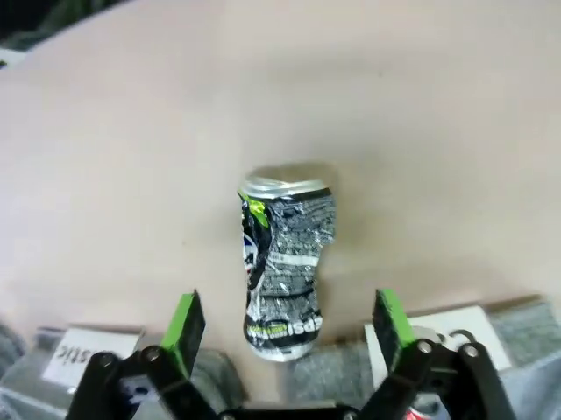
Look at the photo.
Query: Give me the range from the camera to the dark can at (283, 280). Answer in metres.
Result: 0.210 metres
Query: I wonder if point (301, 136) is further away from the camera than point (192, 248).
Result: No
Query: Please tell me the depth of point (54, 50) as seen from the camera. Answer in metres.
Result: 0.216 metres
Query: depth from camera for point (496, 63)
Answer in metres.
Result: 0.185 metres
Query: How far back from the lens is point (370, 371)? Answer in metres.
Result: 0.220 metres
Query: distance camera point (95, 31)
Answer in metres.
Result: 0.209 metres
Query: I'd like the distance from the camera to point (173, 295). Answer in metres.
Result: 0.270 metres
